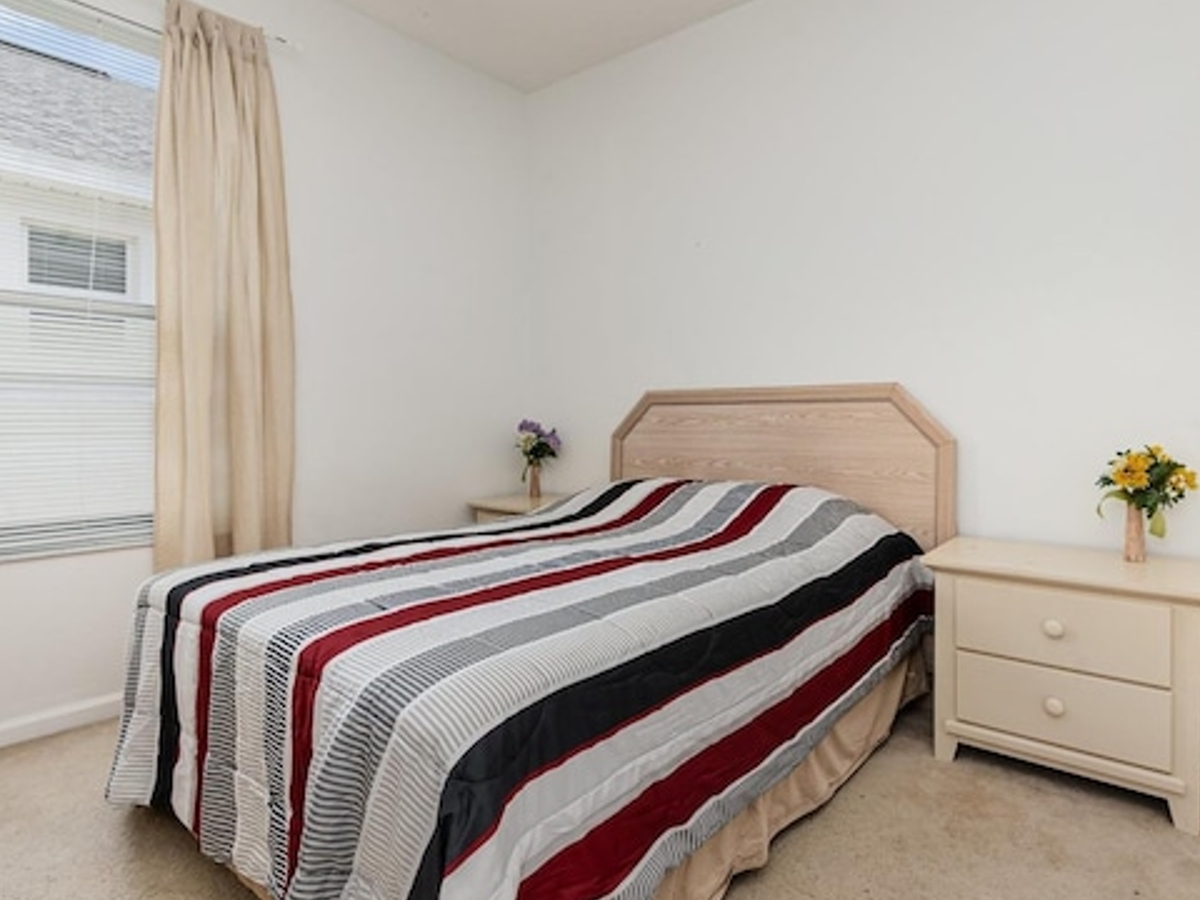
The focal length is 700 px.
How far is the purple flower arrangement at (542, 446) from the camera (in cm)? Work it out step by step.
Edge pixels: (530, 419), (530, 468)
Real size ≈ 25.2 cm
Size in the image = 468 - 419 = 49 px
Distance = focal length · real size / size in the image = 700 · 25.2 / 49 = 360.0 cm
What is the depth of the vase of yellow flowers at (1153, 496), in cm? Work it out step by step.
Edge pixels: (1191, 467), (1124, 558)
Real size ≈ 31.3 cm
Size in the image = √((1191 - 1124)² + (558 - 467)²) = 113 px
Distance = focal length · real size / size in the image = 700 · 31.3 / 113 = 193.9 cm
